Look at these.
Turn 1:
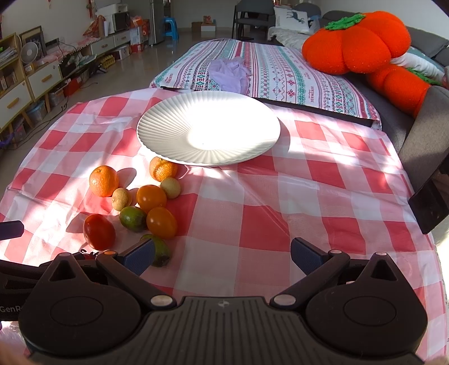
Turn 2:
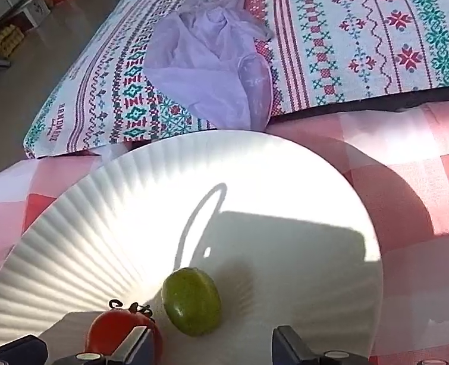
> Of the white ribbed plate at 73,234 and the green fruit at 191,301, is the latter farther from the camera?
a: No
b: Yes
a
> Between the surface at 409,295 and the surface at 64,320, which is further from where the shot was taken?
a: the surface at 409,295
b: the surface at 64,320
b
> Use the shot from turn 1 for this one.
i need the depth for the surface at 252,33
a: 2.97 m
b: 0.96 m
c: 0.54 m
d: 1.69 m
a
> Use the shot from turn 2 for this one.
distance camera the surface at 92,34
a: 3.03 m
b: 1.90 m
b
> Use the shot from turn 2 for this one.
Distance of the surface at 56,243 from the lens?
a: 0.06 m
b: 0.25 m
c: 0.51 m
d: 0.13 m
b
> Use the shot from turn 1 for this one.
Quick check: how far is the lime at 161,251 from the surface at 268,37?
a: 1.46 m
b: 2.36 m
b
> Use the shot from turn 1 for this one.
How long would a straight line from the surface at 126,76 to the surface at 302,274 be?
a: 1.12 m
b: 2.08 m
b
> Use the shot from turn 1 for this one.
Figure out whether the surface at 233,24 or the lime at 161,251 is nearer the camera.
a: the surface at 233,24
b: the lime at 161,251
b
